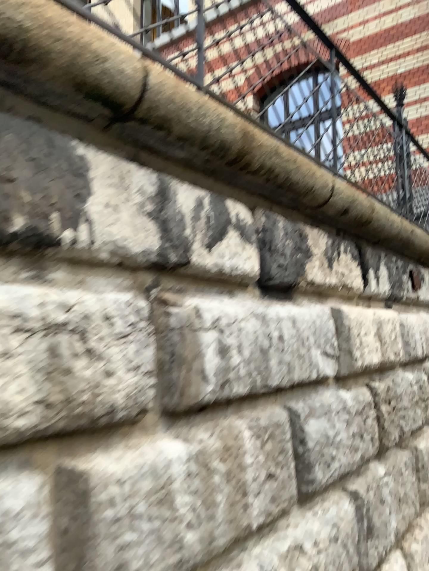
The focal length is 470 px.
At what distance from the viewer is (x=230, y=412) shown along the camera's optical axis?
167 cm

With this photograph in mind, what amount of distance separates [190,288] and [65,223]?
0.58 m

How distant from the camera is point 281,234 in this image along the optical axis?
212 cm

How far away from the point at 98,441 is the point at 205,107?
3.51 feet

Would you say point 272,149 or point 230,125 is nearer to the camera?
point 230,125

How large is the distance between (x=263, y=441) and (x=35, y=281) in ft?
3.34

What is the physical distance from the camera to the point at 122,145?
1.50 m

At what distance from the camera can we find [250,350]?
1712 millimetres

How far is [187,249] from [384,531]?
1.99 meters

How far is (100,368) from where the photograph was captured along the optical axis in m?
1.17

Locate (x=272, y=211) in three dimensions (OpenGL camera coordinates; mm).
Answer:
(270, 308, -2168)

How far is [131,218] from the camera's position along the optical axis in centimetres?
138

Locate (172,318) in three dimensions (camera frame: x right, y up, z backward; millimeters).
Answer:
(-124, -119, -1420)

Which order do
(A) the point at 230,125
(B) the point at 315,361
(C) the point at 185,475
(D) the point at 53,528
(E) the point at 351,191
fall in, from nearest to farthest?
(D) the point at 53,528 < (C) the point at 185,475 < (A) the point at 230,125 < (B) the point at 315,361 < (E) the point at 351,191

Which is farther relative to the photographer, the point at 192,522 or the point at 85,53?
the point at 192,522

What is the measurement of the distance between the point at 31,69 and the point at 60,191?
29 centimetres

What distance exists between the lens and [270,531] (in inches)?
67.7

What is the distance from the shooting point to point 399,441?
2.86 metres

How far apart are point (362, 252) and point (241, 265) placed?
149cm

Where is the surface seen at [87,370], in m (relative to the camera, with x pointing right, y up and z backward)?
(-0.30, -0.22, -1.13)

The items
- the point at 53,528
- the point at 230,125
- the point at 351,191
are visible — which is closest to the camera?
the point at 53,528

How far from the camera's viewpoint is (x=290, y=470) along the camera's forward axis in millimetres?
1816

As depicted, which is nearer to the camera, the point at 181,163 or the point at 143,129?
the point at 143,129
